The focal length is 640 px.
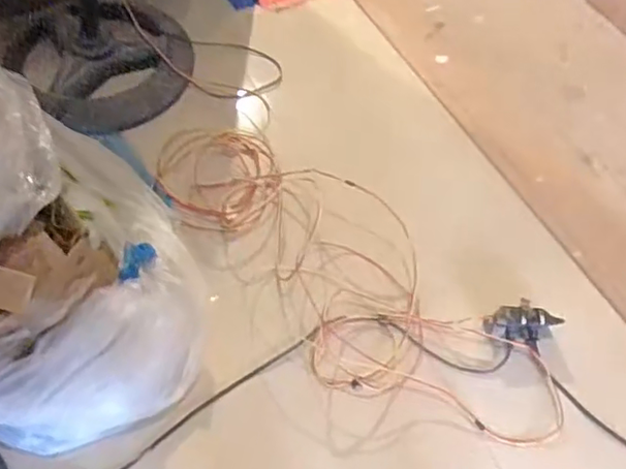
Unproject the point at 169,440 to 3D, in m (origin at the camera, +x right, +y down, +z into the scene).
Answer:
(-0.221, 0.319, 0.983)

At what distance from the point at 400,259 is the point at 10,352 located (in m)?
0.654

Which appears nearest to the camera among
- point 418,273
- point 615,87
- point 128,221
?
point 128,221

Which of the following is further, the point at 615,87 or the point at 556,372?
the point at 615,87

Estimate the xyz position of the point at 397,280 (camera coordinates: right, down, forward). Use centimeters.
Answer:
(15.3, 8.4, 115.7)

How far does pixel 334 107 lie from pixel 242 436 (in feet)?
2.707

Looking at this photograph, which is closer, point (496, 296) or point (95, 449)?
point (95, 449)

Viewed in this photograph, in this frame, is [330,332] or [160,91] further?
[160,91]

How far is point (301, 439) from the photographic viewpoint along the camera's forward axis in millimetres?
1004

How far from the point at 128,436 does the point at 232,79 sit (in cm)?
80.5

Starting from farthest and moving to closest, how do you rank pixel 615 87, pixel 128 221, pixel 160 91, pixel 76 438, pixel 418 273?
pixel 615 87
pixel 160 91
pixel 418 273
pixel 128 221
pixel 76 438

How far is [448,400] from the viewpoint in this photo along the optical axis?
104.8cm

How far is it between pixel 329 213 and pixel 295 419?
37.4 cm

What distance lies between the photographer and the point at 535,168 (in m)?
1.347

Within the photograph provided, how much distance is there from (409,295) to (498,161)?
1.331ft

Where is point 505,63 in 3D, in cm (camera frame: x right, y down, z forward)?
(47.6, -42.2, 156.9)

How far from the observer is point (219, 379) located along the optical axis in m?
1.054

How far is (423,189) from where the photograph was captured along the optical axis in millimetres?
1276

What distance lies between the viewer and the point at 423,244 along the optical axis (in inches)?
46.17

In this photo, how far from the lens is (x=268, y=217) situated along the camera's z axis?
1210 mm

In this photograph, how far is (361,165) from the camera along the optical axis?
1.339 metres

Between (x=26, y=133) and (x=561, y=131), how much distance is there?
3.642ft

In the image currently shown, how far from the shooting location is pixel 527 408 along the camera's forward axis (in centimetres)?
103.2
